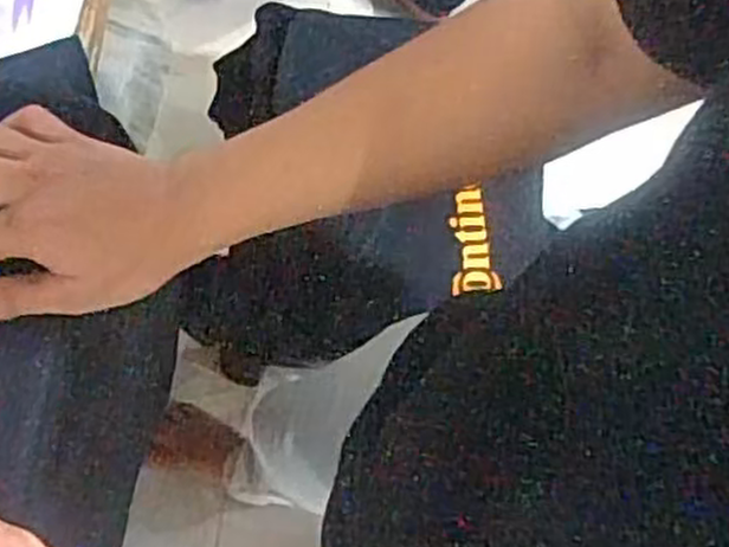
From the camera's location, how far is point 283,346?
40.21 inches

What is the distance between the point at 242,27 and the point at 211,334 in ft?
2.629

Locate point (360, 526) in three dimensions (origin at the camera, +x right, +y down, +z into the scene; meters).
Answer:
(-0.006, 0.151, 0.567)

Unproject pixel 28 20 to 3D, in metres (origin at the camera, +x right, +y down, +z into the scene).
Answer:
(-0.276, -0.207, 0.694)

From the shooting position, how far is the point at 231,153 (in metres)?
0.482

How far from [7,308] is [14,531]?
4.41 inches

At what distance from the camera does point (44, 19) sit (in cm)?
69.7

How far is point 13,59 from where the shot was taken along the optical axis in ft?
2.148

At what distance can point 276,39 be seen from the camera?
3.444ft

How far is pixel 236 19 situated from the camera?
5.288ft

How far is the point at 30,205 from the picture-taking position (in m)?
0.458

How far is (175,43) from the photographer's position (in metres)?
1.509

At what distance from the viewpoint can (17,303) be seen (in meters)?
0.463

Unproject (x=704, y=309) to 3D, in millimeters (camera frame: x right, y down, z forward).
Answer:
(159, 15, 459)

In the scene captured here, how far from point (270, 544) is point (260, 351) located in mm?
437

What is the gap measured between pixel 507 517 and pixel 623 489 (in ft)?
0.220

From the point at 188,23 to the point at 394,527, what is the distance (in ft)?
3.903
